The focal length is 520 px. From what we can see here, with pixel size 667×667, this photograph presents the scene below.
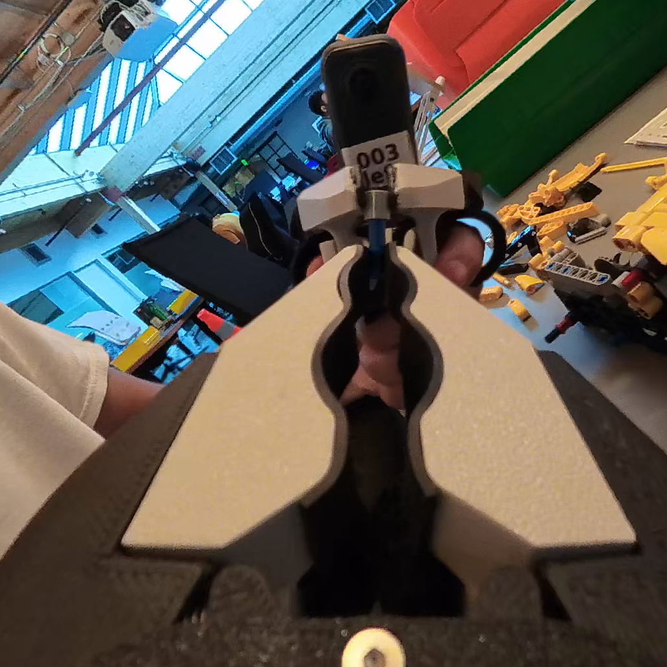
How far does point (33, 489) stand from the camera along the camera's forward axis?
0.328 metres

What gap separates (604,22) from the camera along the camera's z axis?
1.555 feet

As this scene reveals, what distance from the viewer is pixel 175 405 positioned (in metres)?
0.088

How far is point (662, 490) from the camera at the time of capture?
0.067 meters

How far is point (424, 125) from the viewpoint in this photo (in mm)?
1134

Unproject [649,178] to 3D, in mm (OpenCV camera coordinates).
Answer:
(226, -111, 339)

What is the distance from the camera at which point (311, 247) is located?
233 millimetres

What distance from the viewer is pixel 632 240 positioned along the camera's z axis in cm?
18.9

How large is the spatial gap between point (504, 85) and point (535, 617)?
55.6 cm

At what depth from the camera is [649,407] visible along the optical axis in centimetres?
21.3

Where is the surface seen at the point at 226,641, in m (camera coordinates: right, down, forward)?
(-0.010, 0.030, 0.055)

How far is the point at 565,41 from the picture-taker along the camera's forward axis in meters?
0.484

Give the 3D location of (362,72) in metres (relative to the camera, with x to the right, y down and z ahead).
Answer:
(0.019, -0.140, 0.267)
